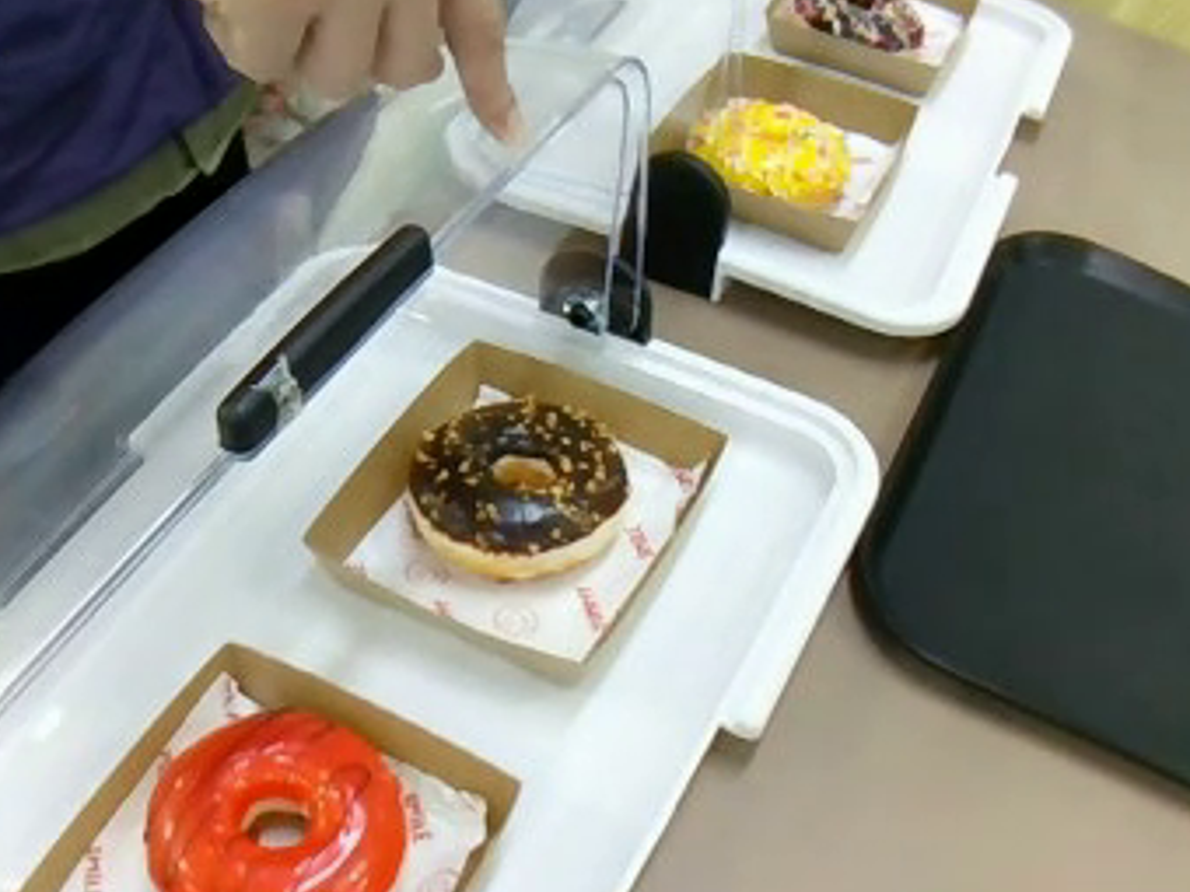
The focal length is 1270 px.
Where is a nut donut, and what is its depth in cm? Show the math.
Position in the image: (516, 487)
Opposite edges: (411, 489), (628, 489)
Apparent size = 628 - 411 = 217 px
Actual size ≈ 9.2 cm
Distance = focal length × actual size / apparent size = 1270 × 9.2 / 217 = 53.8 cm
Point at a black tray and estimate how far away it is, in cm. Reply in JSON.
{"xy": [1132, 522], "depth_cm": 55.6}
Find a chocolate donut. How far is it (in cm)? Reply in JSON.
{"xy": [852, 8], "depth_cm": 79.0}
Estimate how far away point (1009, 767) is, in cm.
47.7
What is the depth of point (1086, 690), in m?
0.498
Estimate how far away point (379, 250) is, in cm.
35.6
